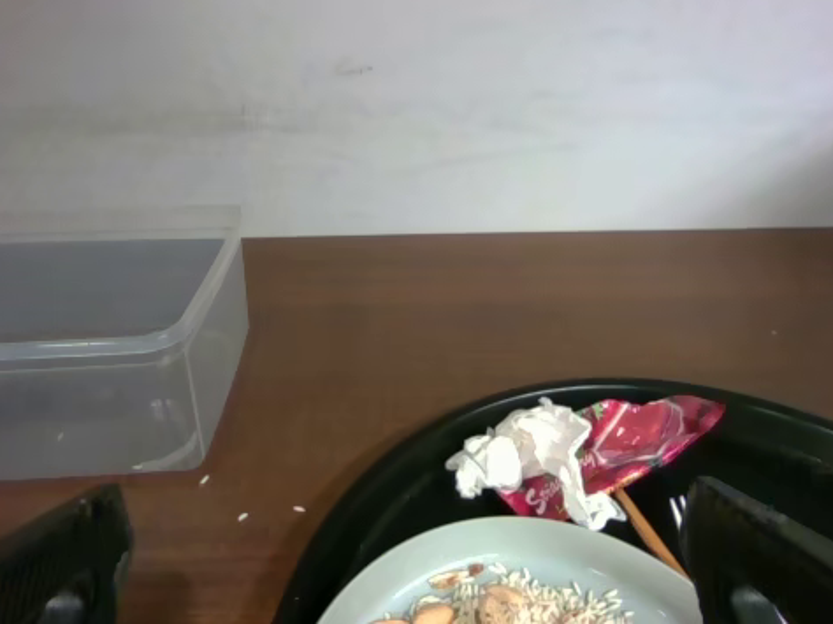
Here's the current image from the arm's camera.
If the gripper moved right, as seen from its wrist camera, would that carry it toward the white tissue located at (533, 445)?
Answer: yes
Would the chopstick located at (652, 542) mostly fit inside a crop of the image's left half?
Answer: no
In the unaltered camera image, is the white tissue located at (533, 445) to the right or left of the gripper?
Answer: right
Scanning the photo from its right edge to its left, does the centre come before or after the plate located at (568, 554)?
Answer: after
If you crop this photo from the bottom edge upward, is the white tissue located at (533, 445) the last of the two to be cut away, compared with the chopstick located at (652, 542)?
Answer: yes
